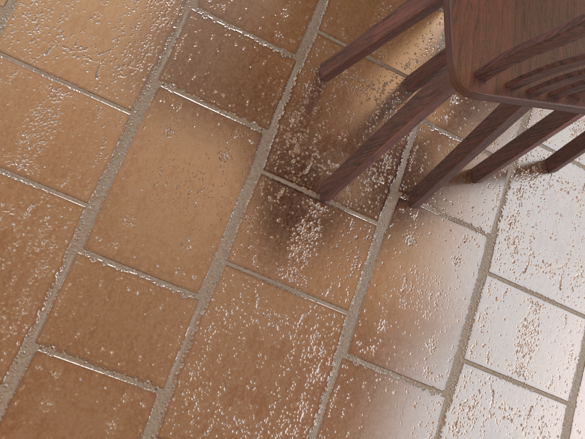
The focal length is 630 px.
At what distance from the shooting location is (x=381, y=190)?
2.03 metres

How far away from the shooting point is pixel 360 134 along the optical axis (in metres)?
2.05

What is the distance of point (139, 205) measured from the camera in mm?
1810

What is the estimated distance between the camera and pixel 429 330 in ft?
6.51

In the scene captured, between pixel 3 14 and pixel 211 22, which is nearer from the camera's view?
pixel 3 14

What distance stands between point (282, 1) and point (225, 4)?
190 millimetres

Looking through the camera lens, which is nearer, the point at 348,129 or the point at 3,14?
the point at 3,14

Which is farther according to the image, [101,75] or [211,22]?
[211,22]

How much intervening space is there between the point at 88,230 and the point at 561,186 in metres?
1.59

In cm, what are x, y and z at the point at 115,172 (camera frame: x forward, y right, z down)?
(181, -50, -13)

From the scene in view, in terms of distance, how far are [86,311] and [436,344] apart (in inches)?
41.4

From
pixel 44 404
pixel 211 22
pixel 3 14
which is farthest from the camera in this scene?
pixel 211 22

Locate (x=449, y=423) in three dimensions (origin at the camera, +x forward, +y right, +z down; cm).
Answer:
(194, 48, 63)

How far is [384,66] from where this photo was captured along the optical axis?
2.12 metres

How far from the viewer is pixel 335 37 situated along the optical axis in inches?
82.3

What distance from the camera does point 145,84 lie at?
6.18ft

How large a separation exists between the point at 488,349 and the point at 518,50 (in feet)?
4.10

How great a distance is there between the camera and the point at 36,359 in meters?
1.66

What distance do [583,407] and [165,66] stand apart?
174cm

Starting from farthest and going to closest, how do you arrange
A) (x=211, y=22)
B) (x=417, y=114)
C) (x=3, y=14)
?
(x=211, y=22), (x=3, y=14), (x=417, y=114)

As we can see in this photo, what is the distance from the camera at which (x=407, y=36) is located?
217 cm

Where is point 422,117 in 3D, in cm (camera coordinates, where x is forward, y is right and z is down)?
(147, 30, -23)

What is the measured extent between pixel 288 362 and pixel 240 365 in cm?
14
